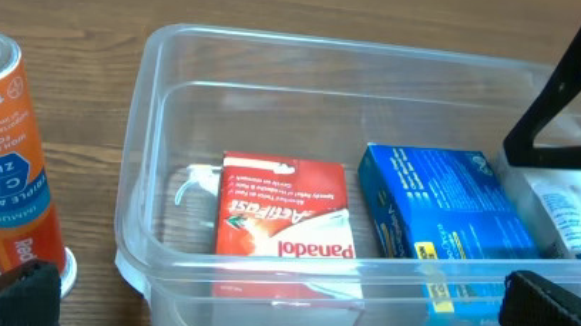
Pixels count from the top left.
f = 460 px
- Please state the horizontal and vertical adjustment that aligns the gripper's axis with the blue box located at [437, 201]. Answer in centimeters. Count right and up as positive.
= [9, -8]
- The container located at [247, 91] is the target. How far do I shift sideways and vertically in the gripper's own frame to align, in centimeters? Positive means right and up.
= [-2, -3]
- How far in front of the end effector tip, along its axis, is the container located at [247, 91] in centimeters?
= 17
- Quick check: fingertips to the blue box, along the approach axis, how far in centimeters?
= 14
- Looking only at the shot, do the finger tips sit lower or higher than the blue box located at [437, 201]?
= lower
